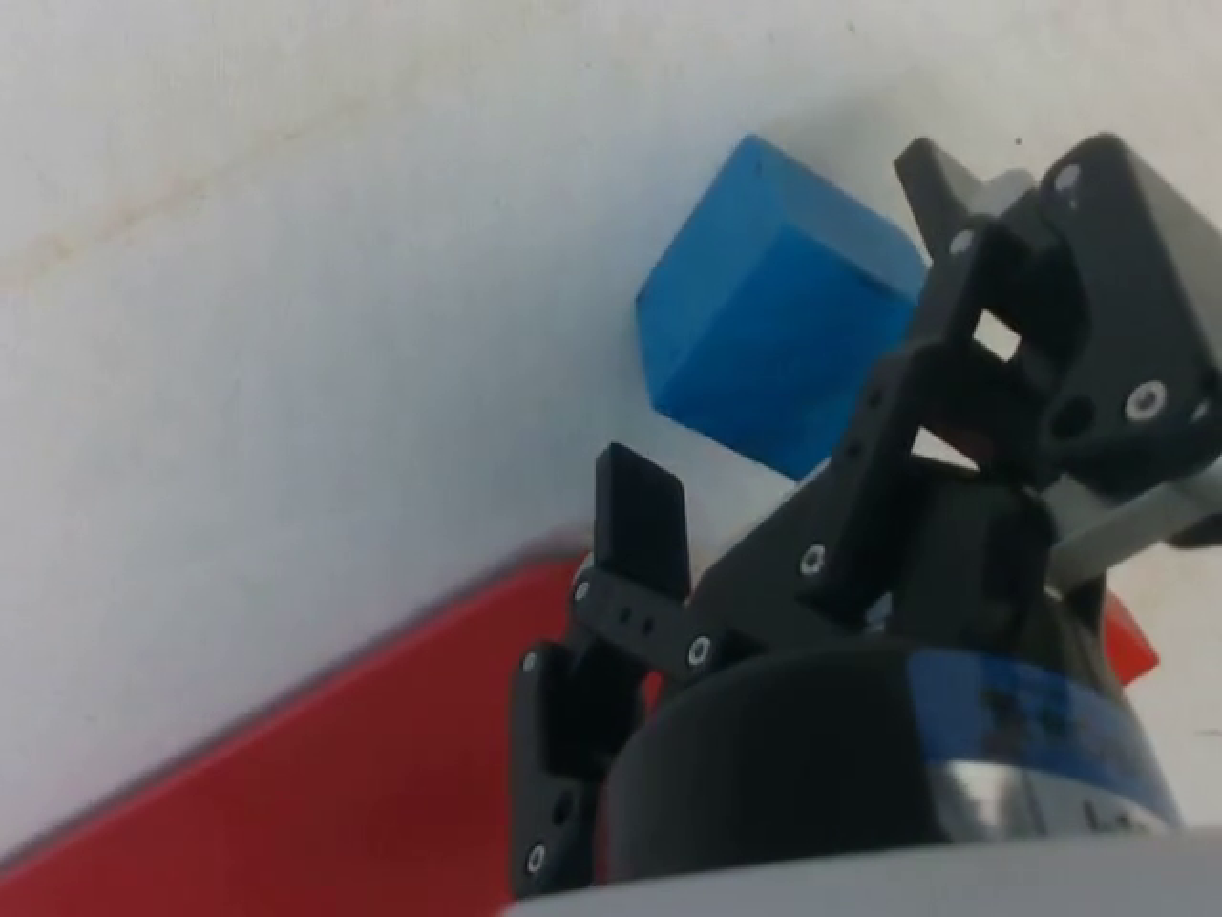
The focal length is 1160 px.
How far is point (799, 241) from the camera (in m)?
0.217
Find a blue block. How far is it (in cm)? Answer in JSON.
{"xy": [783, 287], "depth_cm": 22.4}
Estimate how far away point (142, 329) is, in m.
0.276
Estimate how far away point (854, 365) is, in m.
0.234
